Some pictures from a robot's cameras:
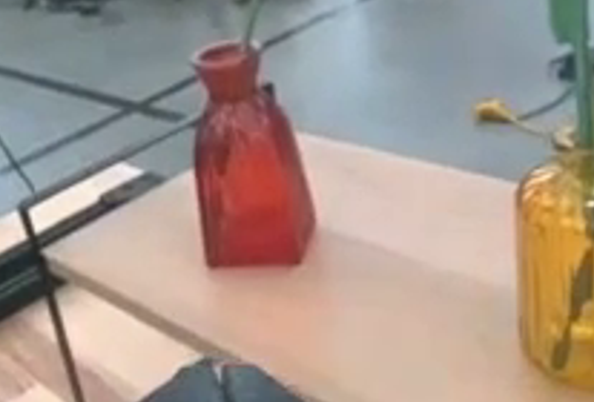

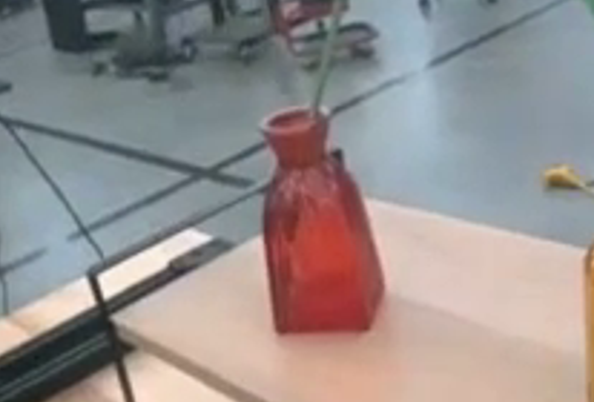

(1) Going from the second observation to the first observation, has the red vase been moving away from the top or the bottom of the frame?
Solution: The bottom
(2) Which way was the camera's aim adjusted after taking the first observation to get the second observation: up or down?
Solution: Up
